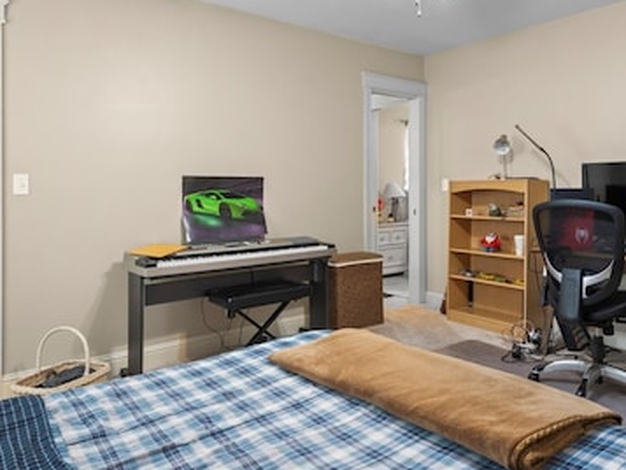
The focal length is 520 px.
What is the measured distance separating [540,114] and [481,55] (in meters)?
0.84

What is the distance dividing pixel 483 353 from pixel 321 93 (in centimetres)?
239

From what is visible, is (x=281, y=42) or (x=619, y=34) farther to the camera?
(x=281, y=42)

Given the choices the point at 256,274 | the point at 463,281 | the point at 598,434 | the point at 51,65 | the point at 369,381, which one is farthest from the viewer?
the point at 463,281

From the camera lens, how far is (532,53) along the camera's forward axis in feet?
12.9

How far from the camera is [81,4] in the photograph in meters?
3.22

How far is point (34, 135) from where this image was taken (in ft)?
10.3

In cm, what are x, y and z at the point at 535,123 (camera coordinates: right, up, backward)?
(182, 91, -397)

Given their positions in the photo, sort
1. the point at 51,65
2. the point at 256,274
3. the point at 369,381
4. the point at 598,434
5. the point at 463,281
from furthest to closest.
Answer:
the point at 463,281 → the point at 256,274 → the point at 51,65 → the point at 369,381 → the point at 598,434

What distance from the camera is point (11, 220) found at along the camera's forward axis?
10.3 feet

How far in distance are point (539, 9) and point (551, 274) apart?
80.3 inches

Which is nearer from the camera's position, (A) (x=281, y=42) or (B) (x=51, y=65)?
(B) (x=51, y=65)

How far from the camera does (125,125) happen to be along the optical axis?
3441 millimetres

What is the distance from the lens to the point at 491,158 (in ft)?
14.2

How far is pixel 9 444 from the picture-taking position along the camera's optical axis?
4.24 feet

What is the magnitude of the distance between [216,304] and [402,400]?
91.9 inches

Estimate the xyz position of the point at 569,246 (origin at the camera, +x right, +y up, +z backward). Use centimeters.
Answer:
(140, -6, -268)

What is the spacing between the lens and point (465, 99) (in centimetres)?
453

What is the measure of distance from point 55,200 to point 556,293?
296cm

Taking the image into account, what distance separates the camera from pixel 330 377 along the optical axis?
1.53 meters

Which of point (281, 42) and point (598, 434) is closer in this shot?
point (598, 434)

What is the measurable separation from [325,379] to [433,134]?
379 cm

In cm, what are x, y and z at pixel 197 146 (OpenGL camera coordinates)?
(-79, 63, -372)
